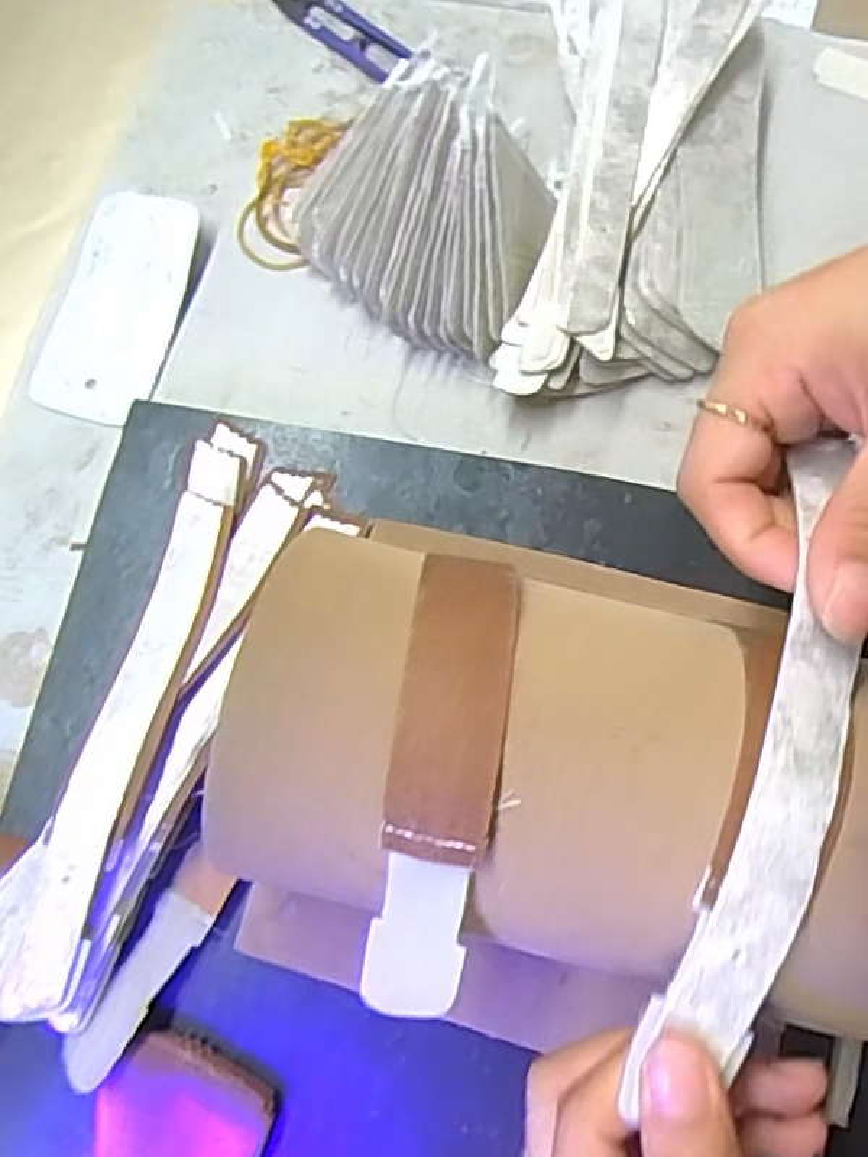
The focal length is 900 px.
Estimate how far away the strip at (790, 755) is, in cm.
21.4
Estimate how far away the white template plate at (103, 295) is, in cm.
39.4
